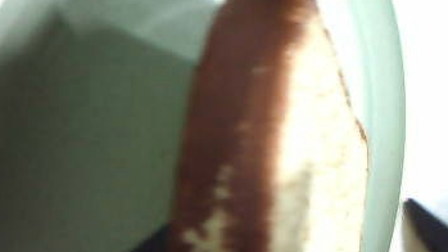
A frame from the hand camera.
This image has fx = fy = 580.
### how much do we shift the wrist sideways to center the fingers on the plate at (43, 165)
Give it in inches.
About 2.3 inches to the left.

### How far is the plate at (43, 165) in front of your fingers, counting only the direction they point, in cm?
The plate at (43, 165) is 0.8 centimetres ahead.

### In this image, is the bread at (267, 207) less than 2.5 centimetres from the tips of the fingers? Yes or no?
no

